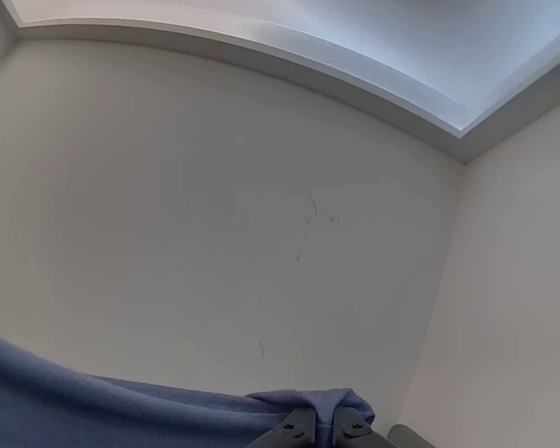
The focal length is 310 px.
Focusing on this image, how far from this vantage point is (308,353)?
1.142 metres

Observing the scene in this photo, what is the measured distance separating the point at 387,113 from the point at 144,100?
3.951 ft

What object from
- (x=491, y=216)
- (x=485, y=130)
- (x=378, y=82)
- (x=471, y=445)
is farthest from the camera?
(x=378, y=82)

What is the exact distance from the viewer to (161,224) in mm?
1246

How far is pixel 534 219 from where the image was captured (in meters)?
0.802

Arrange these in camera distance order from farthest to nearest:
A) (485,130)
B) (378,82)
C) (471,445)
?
1. (378,82)
2. (485,130)
3. (471,445)

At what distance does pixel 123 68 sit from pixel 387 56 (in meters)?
1.433

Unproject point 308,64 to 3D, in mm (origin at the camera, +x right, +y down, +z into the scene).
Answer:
(109, -765, 1349)

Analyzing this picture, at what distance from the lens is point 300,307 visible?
3.913ft

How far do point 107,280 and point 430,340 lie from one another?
1.417m

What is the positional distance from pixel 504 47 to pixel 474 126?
1.592ft

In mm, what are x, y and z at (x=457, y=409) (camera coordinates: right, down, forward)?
(592, 615, 771)

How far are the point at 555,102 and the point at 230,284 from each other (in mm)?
1524

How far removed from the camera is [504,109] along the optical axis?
40.26 inches

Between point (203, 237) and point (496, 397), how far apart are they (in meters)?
1.215

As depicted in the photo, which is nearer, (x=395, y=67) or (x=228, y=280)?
(x=228, y=280)

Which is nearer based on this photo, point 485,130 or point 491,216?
point 491,216

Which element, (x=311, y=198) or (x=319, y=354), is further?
(x=311, y=198)

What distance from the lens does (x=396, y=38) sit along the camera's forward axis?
1390 mm

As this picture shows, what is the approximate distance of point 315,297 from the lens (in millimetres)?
1206

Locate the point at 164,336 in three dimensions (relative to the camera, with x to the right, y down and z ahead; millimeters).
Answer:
(-480, 429, 1123)

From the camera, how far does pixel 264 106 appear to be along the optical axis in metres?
1.434

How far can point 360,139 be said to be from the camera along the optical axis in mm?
1428
